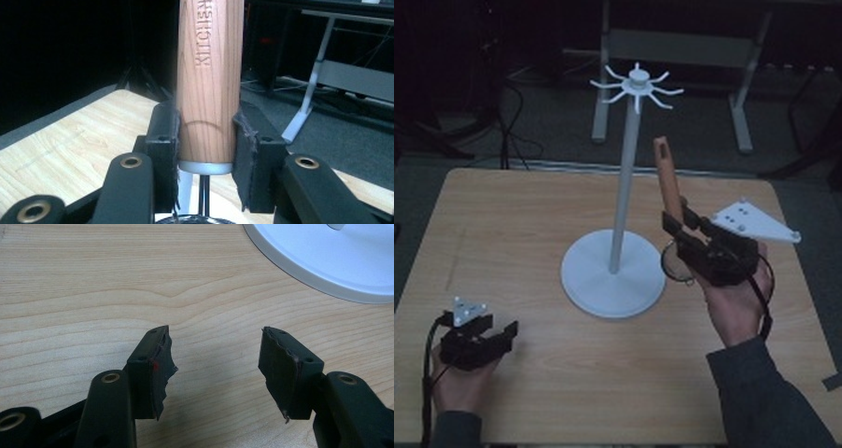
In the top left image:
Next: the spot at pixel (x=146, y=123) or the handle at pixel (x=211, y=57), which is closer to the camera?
The handle at pixel (x=211, y=57)
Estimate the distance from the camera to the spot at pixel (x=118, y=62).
~1.74 meters
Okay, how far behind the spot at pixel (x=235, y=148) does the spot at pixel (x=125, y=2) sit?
~1.11 meters
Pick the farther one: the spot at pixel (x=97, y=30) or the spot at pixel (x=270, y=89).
The spot at pixel (x=270, y=89)
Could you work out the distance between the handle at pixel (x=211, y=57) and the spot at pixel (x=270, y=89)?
~1.80 meters
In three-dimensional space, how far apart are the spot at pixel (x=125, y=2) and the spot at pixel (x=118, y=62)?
~0.59 meters
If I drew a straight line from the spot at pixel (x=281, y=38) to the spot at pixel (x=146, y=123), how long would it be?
~1.23 meters
